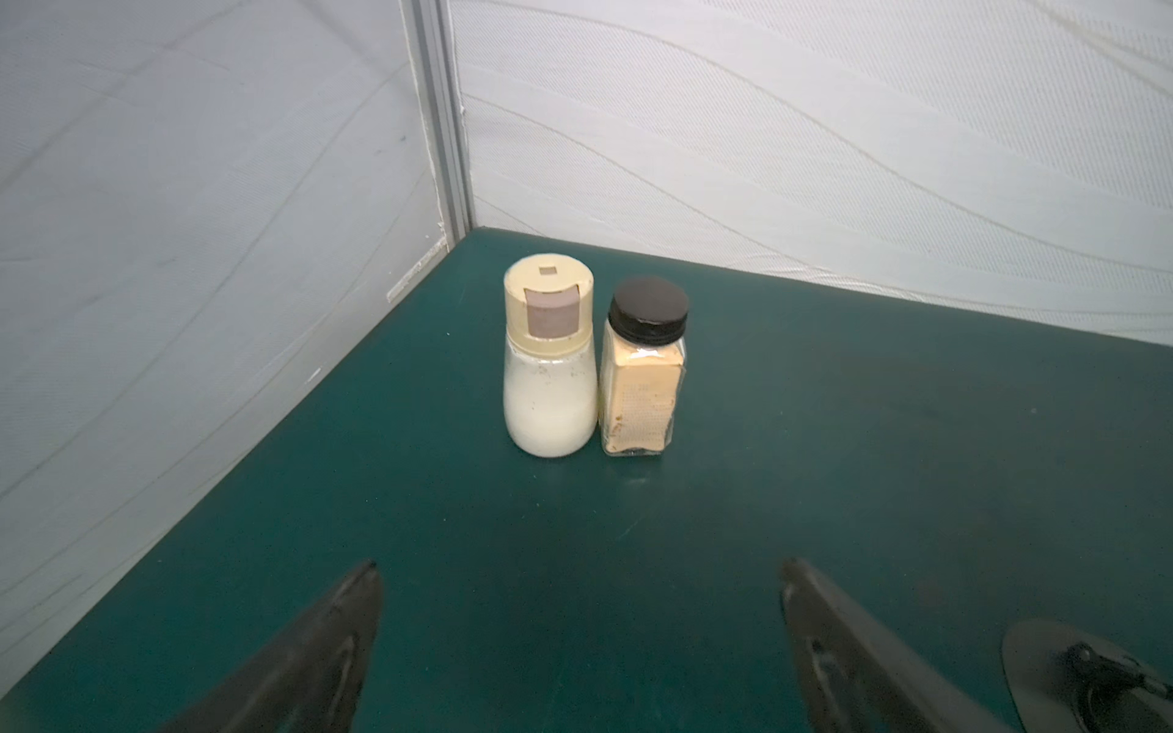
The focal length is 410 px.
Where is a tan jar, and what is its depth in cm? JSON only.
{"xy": [641, 377], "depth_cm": 22.7}
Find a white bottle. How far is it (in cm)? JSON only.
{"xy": [551, 377], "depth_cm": 23.4}
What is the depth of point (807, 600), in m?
0.08
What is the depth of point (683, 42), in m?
0.36
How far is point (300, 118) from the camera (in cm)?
30.9
